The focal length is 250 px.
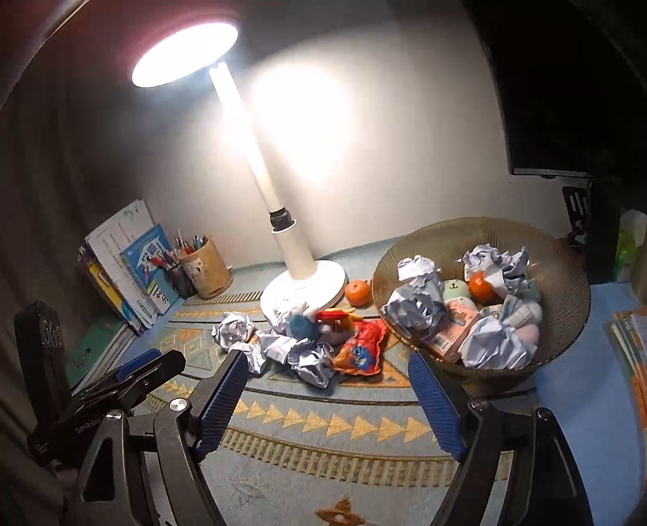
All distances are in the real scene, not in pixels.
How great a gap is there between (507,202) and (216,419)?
0.477 metres

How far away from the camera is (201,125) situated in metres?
0.382

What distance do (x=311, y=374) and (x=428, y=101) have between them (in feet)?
1.355

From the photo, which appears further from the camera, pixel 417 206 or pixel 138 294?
pixel 138 294

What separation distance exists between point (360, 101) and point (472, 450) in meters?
0.421

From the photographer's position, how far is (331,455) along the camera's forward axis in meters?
0.205

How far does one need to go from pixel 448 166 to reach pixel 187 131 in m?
0.519

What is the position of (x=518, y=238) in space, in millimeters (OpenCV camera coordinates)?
(282, -72, 281)

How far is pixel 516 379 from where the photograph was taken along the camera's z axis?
0.631 ft

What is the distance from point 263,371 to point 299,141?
1.218 feet

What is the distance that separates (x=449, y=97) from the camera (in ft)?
0.856

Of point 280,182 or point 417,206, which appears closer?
point 417,206

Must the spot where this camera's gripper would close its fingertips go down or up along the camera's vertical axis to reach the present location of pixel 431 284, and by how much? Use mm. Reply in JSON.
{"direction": "up", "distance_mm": 39}

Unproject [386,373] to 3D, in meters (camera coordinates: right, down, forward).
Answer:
(0.068, 0.098, 0.266)

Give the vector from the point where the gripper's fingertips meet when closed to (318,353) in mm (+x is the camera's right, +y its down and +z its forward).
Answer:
(-10, 37, 139)

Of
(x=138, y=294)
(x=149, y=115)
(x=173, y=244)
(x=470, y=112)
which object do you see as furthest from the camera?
(x=173, y=244)

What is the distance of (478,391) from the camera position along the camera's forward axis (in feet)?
0.671

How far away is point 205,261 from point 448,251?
0.485 m

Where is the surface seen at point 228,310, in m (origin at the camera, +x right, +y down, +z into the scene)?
(-0.202, 0.049, 0.484)

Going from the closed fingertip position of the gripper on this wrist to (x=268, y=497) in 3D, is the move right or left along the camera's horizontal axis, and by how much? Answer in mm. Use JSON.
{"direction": "left", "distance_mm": 59}

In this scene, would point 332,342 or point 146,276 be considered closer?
point 332,342

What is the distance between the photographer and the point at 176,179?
479mm

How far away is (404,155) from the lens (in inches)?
13.57

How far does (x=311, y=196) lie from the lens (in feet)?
1.425

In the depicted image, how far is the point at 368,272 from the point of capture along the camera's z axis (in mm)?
432

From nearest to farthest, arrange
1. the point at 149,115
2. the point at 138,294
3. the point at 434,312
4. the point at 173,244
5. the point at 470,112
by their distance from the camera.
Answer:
the point at 434,312, the point at 470,112, the point at 149,115, the point at 138,294, the point at 173,244

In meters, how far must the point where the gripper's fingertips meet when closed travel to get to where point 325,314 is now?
0.146
